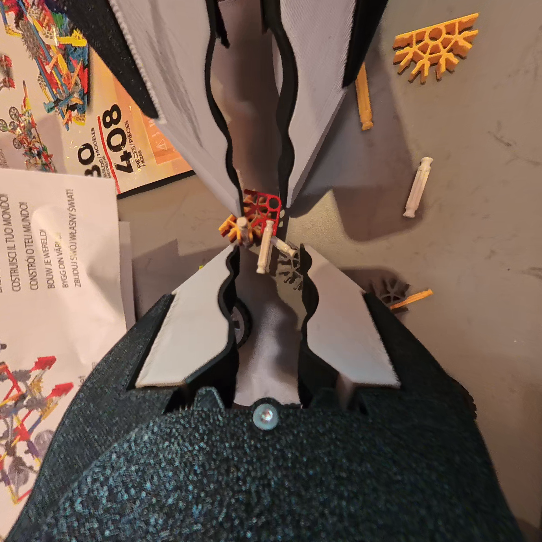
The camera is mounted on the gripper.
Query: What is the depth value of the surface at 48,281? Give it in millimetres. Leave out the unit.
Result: 63
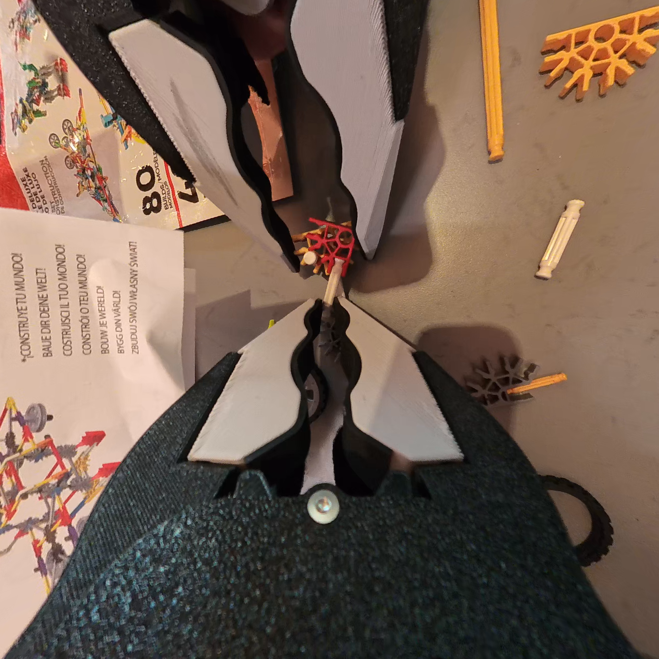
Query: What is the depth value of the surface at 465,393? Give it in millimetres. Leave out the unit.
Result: 79
